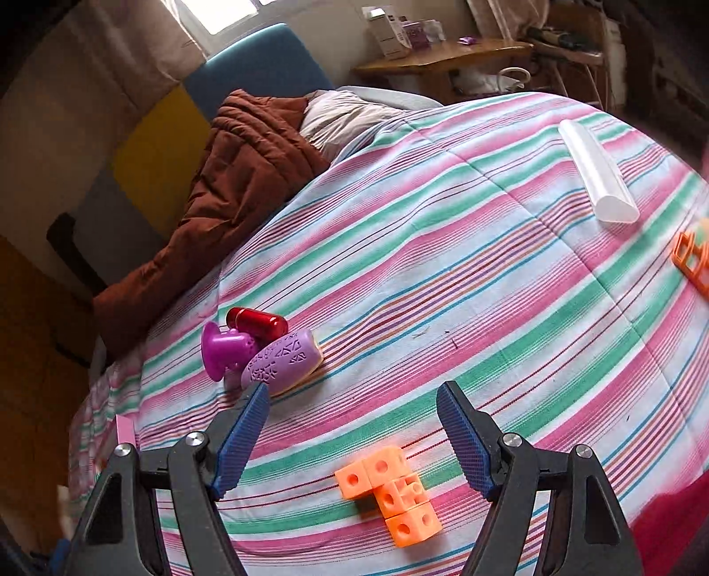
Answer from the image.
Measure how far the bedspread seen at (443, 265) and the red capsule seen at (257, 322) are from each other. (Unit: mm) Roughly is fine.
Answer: 162 mm
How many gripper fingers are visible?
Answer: There are two gripper fingers.
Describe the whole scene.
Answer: A gripper with two dark fingers and blue pads reaches over a bed with a striped cover, where several small colourful objects are lying. A rumpled brown blanket is at the far side of the bed. Behind it are a window, a curtain and a small wooden table with a few items on it.
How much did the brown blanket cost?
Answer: Can't tell from the photo.
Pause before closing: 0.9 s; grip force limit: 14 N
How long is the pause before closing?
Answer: The pause before closing is 0.9 s.
